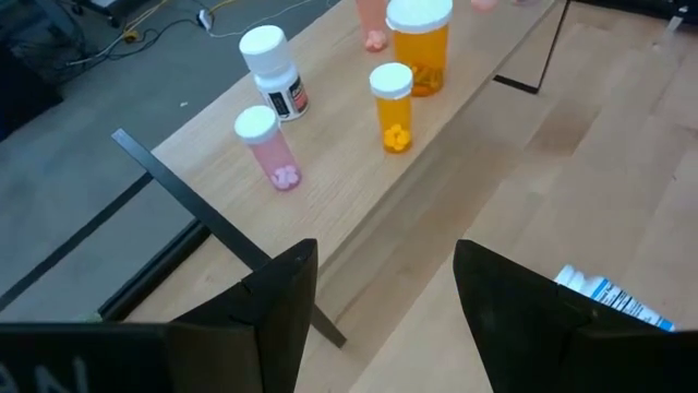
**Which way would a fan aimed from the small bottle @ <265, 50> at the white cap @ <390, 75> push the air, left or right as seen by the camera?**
right

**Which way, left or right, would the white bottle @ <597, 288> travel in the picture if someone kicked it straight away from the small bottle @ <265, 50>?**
right

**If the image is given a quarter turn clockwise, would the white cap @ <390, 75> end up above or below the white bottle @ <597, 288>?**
above

